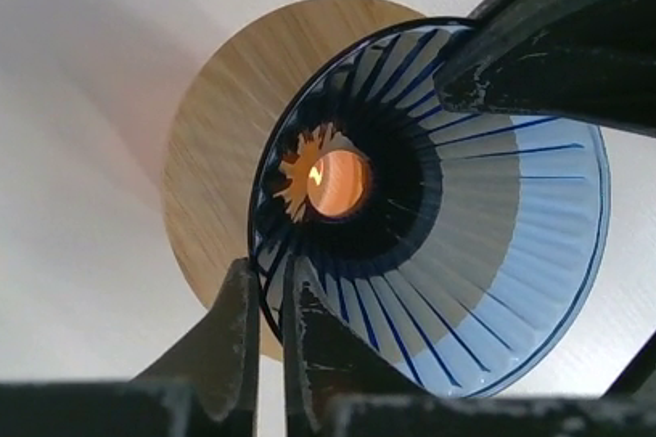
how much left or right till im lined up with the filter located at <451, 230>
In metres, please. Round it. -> right by 0.06
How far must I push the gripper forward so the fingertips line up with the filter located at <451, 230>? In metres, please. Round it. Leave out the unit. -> 0.04
